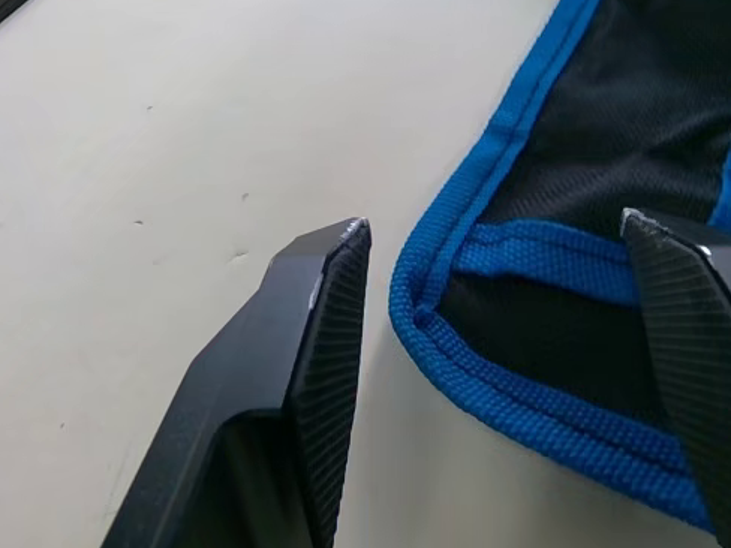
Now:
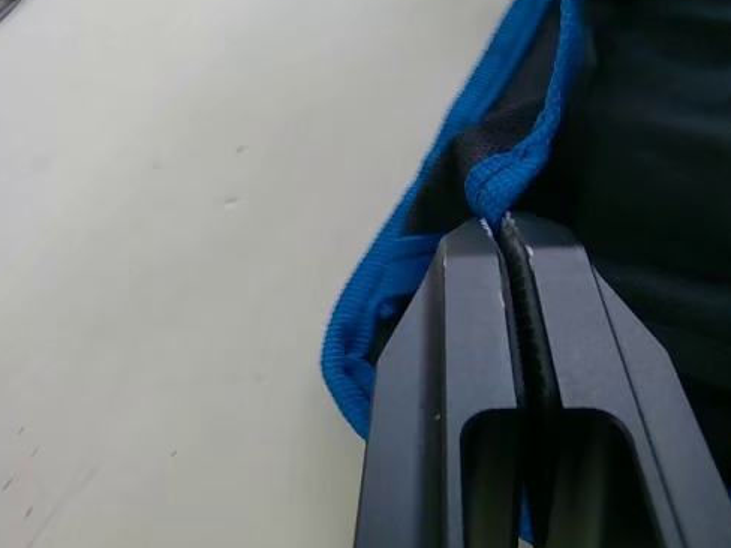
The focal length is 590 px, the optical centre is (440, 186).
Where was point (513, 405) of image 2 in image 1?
on the gripper
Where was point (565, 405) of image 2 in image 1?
on the gripper
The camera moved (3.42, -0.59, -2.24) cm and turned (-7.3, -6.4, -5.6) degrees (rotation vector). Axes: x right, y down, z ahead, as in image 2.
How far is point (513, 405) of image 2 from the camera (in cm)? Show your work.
Same point in image 1: it moves with the camera, so can't triangulate
Depth by eye: about 5.8 cm
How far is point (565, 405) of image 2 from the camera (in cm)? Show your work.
Same point in image 1: it moves with the camera, so can't triangulate
Depth by eye: about 5.9 cm
